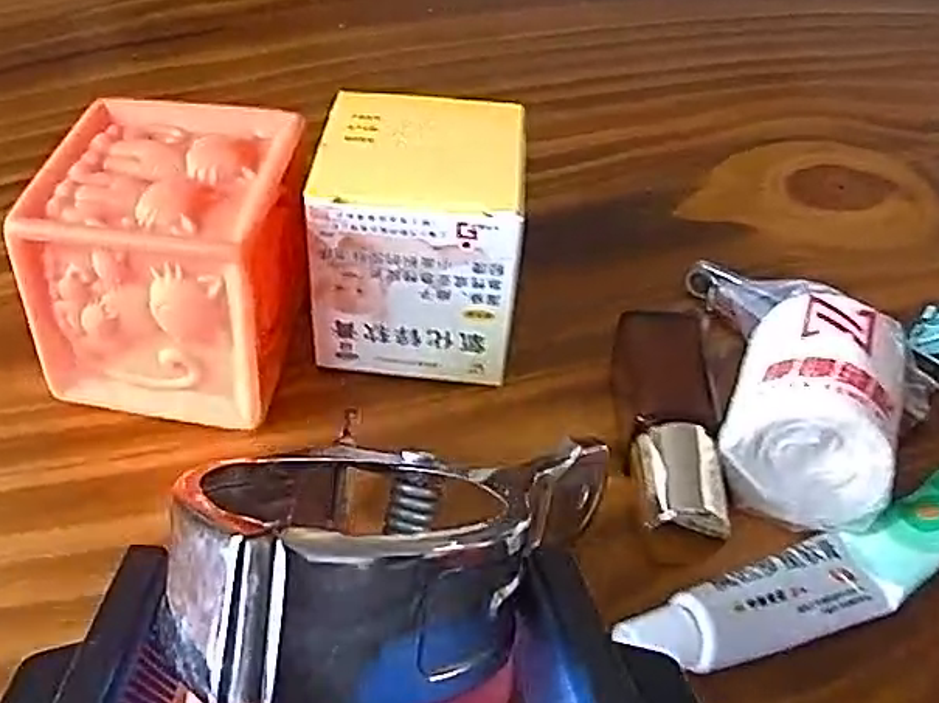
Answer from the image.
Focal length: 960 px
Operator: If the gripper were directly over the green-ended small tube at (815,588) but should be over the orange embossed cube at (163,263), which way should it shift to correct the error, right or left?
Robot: left
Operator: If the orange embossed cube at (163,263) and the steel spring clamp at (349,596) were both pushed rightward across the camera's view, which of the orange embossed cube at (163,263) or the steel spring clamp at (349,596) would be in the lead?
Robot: the steel spring clamp
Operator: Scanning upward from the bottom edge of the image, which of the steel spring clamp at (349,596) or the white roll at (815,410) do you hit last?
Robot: the white roll
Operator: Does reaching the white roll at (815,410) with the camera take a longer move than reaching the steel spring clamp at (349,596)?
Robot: yes
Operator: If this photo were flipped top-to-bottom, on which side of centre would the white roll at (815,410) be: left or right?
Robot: right
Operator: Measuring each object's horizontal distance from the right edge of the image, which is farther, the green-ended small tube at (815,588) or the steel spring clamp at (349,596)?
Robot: the steel spring clamp
